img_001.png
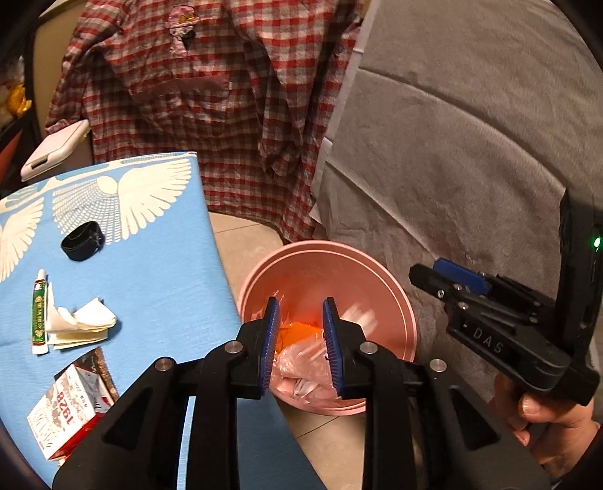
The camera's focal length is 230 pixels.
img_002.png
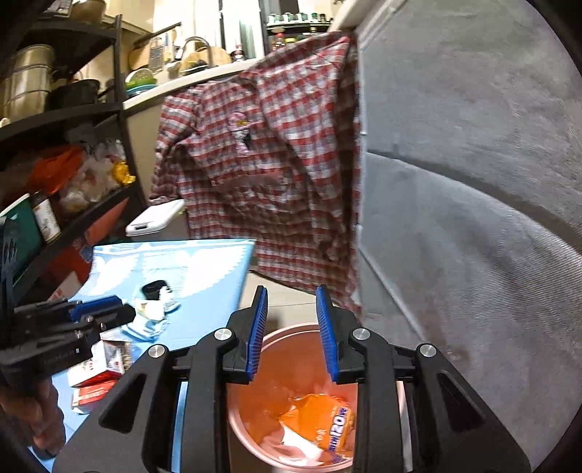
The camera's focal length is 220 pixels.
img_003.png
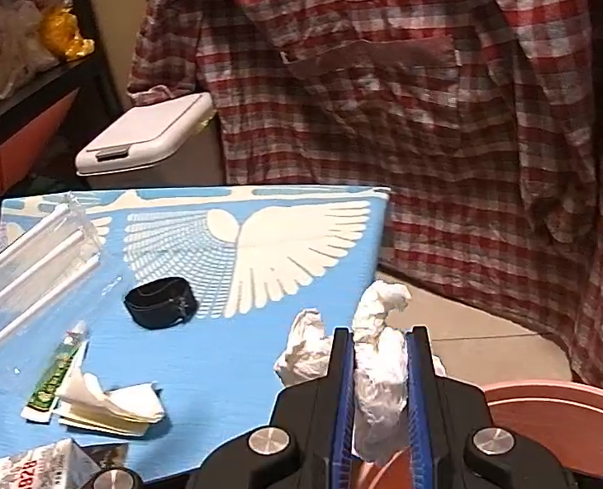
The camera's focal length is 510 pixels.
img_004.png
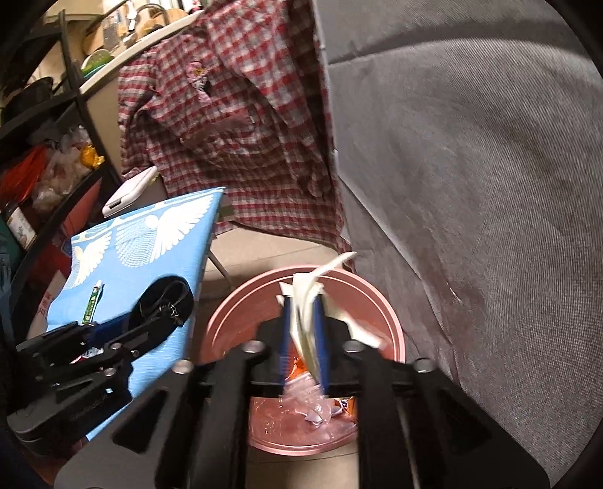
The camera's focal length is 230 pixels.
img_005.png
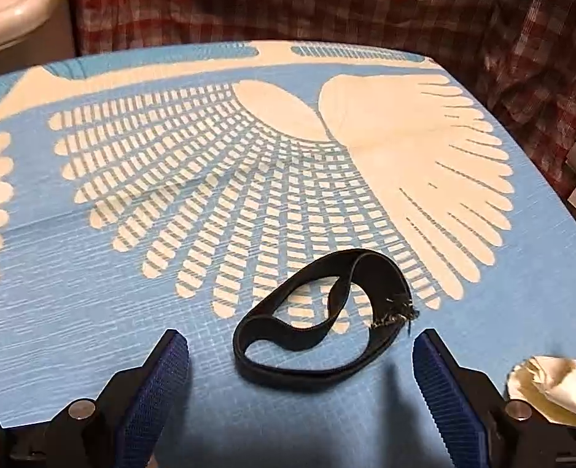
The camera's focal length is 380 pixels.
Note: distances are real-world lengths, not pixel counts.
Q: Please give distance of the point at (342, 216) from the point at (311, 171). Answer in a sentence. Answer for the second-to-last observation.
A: I get 11.9cm.
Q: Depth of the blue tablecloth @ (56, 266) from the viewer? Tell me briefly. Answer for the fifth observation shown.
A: Depth: 13.5cm.
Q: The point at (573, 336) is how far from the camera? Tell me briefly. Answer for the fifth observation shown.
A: 14.6cm from the camera.
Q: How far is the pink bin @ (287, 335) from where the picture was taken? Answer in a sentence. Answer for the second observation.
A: The camera is 35.3cm from the pink bin @ (287, 335).
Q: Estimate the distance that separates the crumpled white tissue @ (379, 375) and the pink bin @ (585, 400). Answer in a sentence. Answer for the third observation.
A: They're about 29.6cm apart.
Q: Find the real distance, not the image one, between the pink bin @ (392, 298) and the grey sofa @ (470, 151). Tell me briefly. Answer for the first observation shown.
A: About 24.4cm.
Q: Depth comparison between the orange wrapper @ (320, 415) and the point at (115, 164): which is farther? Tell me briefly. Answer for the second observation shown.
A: Probably the point at (115, 164).
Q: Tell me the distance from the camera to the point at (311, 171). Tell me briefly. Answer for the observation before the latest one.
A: 48.5cm or so.
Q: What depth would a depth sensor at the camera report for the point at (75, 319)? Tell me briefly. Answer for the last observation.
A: About 12.7cm.
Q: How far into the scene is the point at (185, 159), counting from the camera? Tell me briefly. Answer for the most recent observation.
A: 16.9cm from the camera.
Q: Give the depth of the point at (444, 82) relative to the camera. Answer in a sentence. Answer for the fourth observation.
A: That's 8.0cm.
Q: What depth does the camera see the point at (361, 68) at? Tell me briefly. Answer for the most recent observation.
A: Estimated at 23.2cm.
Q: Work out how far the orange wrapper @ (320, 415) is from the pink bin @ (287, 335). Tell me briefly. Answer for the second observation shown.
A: Roughly 21.7cm.
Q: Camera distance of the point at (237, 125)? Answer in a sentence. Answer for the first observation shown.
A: The depth is 50.0cm.
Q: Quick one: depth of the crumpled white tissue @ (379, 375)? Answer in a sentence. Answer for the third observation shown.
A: The camera is 11.3cm from the crumpled white tissue @ (379, 375).
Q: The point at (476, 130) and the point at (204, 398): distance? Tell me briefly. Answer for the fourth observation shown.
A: About 15.6cm apart.
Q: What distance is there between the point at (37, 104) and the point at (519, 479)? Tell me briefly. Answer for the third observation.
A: Close to 85.1cm.
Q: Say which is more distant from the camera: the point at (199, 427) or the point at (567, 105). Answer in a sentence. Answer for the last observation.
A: The point at (567, 105) is the more distant one.
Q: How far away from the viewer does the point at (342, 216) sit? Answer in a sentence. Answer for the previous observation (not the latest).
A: It's roughly 50.0cm from the lens.
